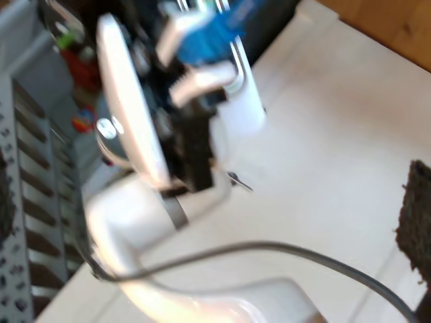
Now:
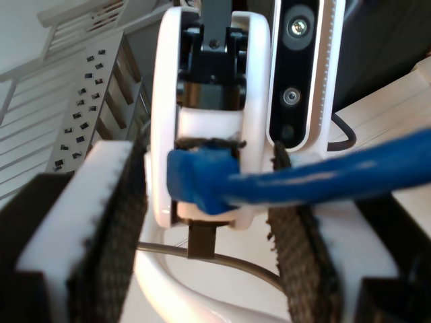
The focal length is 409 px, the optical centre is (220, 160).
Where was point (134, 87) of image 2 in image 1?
[42, 123]
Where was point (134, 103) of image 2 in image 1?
[49, 141]
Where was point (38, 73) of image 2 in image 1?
out of view
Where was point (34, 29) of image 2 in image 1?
out of view
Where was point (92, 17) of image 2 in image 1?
out of view
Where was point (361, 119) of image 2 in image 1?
[267, 76]
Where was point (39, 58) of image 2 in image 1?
out of view
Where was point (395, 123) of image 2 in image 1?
[297, 69]
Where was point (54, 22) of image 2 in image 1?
out of view
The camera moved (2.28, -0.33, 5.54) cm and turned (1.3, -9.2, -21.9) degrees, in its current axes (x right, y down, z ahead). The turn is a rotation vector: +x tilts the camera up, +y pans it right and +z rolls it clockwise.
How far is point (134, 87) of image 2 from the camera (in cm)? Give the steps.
Match in image 1: (42, 123)
Lens distortion: small
With the camera's turn undone = (42, 123) rotated by (-1.3, 9.2, 21.9) degrees = (138, 85)
Disparity in x = 138 − 134 = 4 px, too small to triangulate
Estimated depth ≈ 364.7 cm
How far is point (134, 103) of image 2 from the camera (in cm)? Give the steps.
Match in image 1: (49, 141)
Lens distortion: small
With the camera's turn undone = (49, 141) rotated by (-1.3, 9.2, 21.9) degrees = (137, 104)
Disparity in x = 137 − 134 = 3 px, too small to triangulate
Estimated depth ≈ 366.4 cm
